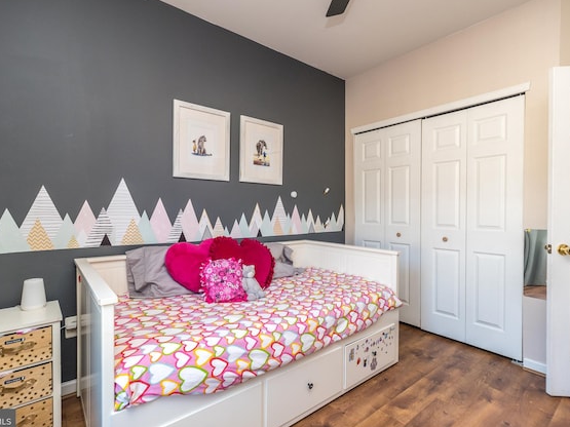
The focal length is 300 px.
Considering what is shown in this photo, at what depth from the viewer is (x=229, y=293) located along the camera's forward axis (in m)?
1.75

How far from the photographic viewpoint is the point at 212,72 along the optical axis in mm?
2338

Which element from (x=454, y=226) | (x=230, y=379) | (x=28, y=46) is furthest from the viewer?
(x=454, y=226)

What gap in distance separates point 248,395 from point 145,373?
1.64 feet

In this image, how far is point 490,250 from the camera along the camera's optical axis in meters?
2.37

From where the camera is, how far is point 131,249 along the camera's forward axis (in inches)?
76.8

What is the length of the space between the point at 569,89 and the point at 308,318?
194cm

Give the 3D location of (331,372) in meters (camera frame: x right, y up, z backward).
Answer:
(0.25, -0.88, -1.69)

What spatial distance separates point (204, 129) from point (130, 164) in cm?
61

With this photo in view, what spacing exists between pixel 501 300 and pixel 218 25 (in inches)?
118

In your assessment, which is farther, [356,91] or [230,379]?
[356,91]

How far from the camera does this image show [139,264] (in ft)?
6.08

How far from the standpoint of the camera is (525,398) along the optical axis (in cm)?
179

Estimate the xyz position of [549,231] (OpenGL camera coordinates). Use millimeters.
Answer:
(1539, -104, -1832)

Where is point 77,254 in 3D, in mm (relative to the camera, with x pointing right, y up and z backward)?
(-1241, -242, -1759)

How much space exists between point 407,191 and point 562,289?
134cm

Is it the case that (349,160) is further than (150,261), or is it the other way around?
(349,160)

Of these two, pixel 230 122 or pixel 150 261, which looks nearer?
pixel 150 261

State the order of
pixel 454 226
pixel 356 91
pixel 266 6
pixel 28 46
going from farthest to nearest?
pixel 356 91 > pixel 454 226 > pixel 266 6 > pixel 28 46

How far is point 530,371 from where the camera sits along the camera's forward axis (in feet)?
6.91

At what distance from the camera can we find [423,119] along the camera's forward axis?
2.76 meters

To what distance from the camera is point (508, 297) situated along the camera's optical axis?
228 cm

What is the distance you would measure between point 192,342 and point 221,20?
2.29m
